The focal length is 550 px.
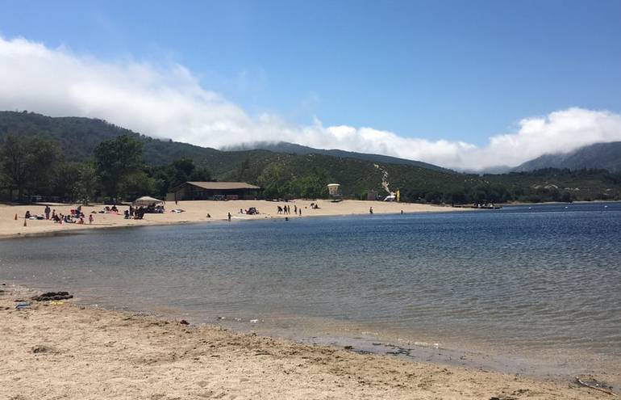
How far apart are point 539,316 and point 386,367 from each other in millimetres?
6517

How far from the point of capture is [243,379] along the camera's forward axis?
316 inches

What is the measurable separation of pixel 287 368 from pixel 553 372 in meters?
4.44

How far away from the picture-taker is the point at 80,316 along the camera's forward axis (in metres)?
13.0

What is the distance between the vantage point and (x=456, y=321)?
13.3m

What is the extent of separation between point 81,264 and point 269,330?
662 inches

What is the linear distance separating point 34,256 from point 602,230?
161 ft

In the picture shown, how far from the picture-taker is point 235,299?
16.7 m

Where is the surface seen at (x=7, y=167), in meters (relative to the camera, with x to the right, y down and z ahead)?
(-40.45, -4.31, 73.12)

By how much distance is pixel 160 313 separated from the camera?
1438 cm

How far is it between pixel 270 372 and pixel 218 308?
7.03 m

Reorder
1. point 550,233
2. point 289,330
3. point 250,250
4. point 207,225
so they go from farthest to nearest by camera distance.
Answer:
point 207,225 > point 550,233 > point 250,250 > point 289,330

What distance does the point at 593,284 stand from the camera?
1880cm

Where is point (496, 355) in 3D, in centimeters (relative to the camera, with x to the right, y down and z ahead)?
(348, 292, 1026)

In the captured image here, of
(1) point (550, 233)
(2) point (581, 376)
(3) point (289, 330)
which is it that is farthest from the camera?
(1) point (550, 233)

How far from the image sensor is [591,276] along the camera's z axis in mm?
20953

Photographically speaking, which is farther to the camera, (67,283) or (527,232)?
(527,232)

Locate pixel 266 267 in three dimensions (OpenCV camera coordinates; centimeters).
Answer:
(-202, 308, 2516)

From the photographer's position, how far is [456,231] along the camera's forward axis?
54.8 m

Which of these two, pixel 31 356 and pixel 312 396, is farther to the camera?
pixel 31 356

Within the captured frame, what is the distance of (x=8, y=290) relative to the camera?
1761cm

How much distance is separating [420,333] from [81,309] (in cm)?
853

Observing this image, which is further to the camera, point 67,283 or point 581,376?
point 67,283
